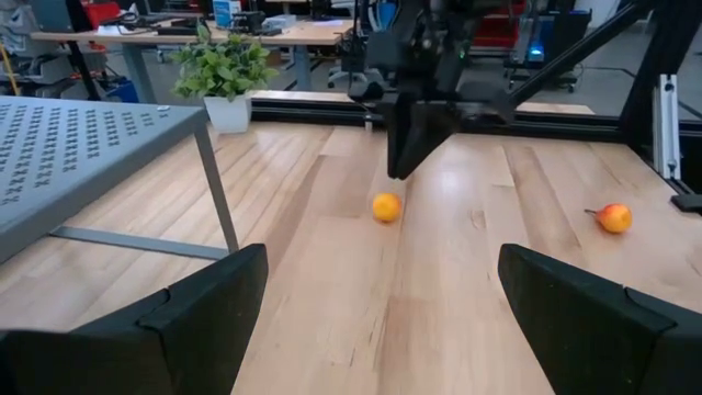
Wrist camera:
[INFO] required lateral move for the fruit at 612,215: right
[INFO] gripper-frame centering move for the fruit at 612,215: 0.26 m to the right, 0.09 m down
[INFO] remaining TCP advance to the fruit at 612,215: 0.25 m
